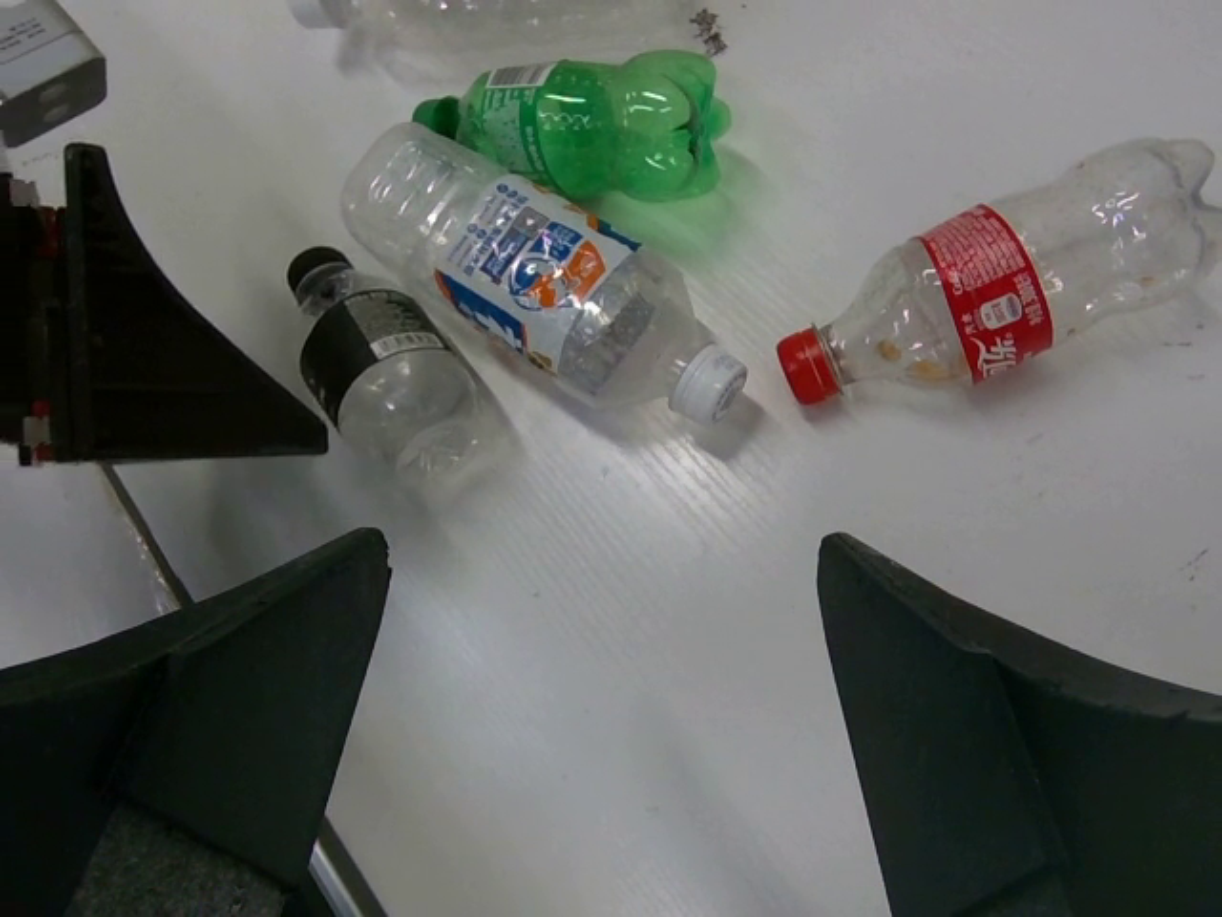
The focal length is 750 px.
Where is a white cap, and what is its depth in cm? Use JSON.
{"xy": [715, 377], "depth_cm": 28.5}
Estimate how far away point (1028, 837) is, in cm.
7.1
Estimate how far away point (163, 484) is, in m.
0.389
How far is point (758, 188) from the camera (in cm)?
35.1
